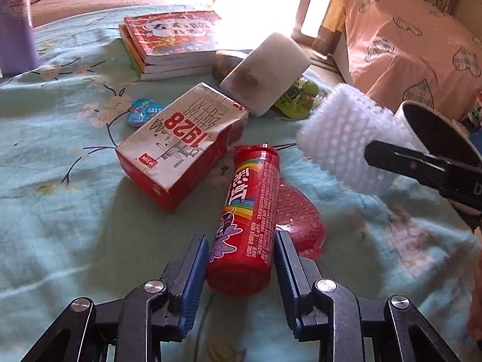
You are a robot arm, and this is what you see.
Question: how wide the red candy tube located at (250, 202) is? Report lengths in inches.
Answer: Approximately 1.0 in.

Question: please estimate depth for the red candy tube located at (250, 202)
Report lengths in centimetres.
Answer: Maybe 12.5 cm.

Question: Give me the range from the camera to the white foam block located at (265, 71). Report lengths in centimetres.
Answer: The camera is 21.2 cm from the white foam block located at (265, 71).

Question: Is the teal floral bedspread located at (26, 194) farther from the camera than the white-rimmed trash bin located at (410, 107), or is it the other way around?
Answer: Looks like the white-rimmed trash bin.

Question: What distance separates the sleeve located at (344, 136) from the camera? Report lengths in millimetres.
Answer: The depth is 157 mm.

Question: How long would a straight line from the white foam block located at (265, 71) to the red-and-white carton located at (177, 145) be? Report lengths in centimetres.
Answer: About 11.3 cm.

